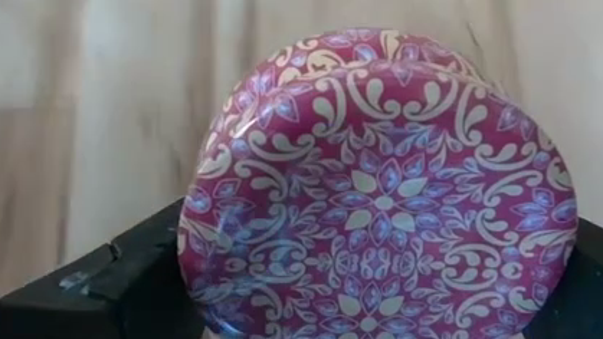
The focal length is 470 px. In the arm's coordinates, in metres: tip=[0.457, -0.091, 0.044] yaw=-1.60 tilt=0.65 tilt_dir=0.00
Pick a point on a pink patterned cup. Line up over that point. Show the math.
Pink patterned cup: at (377, 211)
Spot straight below the gripper: (358, 219)
Offset right in the picture ≈ -0.001 m
Offset up in the picture ≈ -0.004 m
Picture right, in the arm's axes = (cos(yaw), sin(yaw)) = (cos(-1.60), sin(-1.60)) = (-0.029, -1.000)
Picture up, in the arm's axes = (-sin(yaw), cos(yaw)) = (1.000, -0.029)
Move = offset right × picture right + offset up × picture up = -0.001 × (-0.029, -1.000) + (-0.004) × (1.000, -0.029) = (-0.004, 0.001) m
Target = tip + move = (0.457, -0.091) + (-0.004, 0.001) = (0.453, -0.090) m
Distance to move = √((-0.004)² + 0.001²) = 0.004 m
Lined up to begin with (within 0.02 m)? 0.004 < 0.02, so yes
